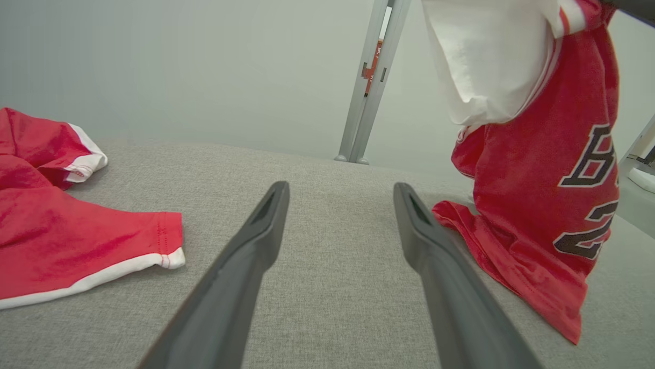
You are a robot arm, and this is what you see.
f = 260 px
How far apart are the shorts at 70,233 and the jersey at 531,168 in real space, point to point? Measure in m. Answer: 0.400 metres
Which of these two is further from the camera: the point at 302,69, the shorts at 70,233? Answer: the point at 302,69
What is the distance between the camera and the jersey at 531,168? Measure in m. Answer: 0.235 metres
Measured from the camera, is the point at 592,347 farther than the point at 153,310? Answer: yep
